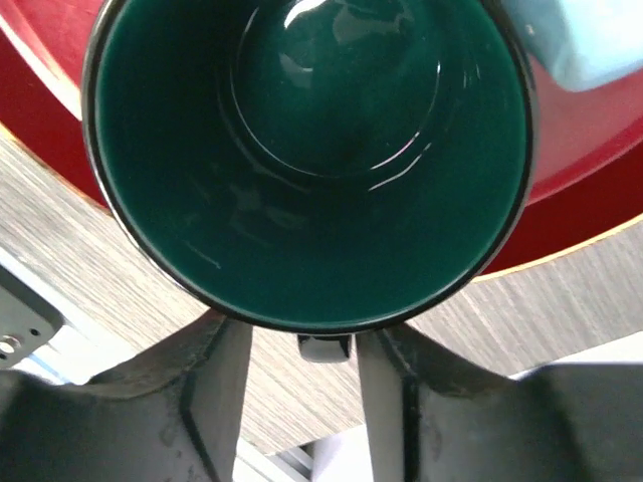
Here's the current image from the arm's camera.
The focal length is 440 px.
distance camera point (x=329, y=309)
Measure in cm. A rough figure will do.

11

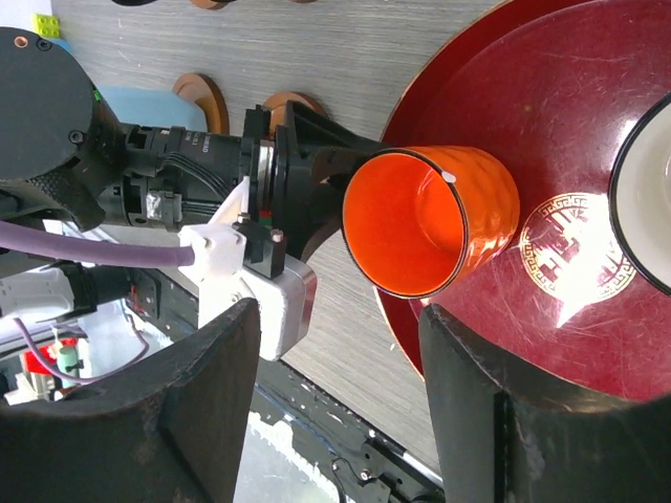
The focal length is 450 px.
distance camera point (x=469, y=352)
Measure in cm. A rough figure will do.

10

